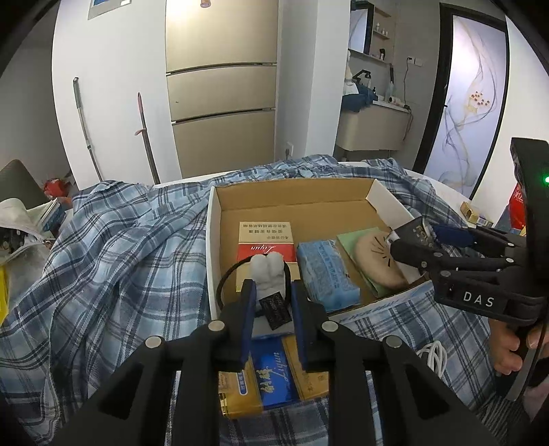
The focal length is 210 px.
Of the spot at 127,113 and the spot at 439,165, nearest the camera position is the spot at 127,113.
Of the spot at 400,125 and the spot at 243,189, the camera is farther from the spot at 400,125.
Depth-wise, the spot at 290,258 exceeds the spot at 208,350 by 13.0cm.
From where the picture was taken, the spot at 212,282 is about 14.8cm away.
